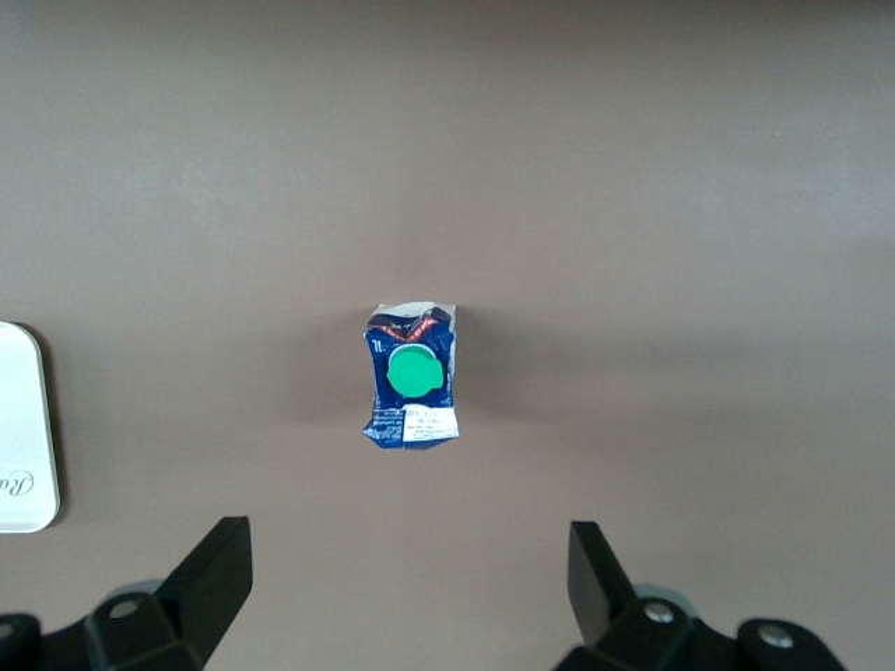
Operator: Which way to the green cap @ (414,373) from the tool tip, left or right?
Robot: left
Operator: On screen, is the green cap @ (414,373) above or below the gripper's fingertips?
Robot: above
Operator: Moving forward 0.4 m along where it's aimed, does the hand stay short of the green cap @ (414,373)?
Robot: no
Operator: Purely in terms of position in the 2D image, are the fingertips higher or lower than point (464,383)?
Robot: lower
